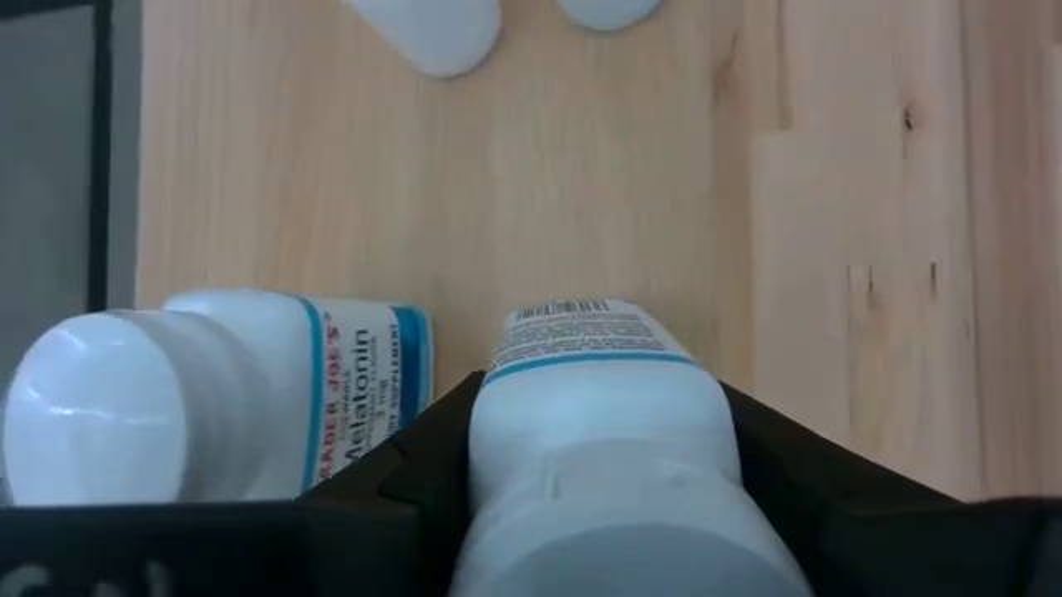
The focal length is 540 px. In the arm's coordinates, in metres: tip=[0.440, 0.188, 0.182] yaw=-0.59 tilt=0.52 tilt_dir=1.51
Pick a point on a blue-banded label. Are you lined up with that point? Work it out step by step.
Blue-banded label: pixel (579, 337)
Where the gripper would land: (586, 398)
Gap right in the picture ≈ 0.002 m
Gap up in the picture ≈ 0.011 m
Picture right, in the arm's axes = (cos(yaw), sin(yaw)) = (cos(-0.59), sin(-0.59)) = (0.831, -0.556)
Picture up, in the arm's axes = (-sin(yaw), cos(yaw)) = (0.556, 0.831)
Move = gap right * picture right + gap up * picture up = 0.002 * (0.831, -0.556) + 0.011 * (0.556, 0.831) = (0.008, 0.008) m
New position = tip + move = (0.440, 0.188) + (0.008, 0.008) = (0.448, 0.196) m
Distance to move = sqrt(0.008^2 + 0.008^2) = 0.011 m
Lined up (within 0.02 m)? 0.011 < 0.02, so yes
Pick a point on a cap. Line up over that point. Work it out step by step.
Cap: pixel (631, 539)
Where the gripper would land: (586, 398)
Gap right in the picture ≈ 0.014 m
Gap up in the picture ≈ -0.011 m
Picture right, in the arm's axes = (cos(yaw), sin(yaw)) = (cos(-0.59), sin(-0.59)) = (0.831, -0.556)
Picture up, in the arm's axes = (-sin(yaw), cos(yaw)) = (0.556, 0.831)
Move = gap right * picture right + gap up * picture up = 0.014 * (0.831, -0.556) + (-0.011) * (0.556, 0.831) = (0.006, -0.017) m
New position = tip + move = (0.440, 0.188) + (0.006, -0.017) = (0.446, 0.171) m
Distance to move = sqrt(0.006^2 + (-0.017)^2) = 0.018 m
Already lined up (within 0.02 m)? 0.018 < 0.02, so yes
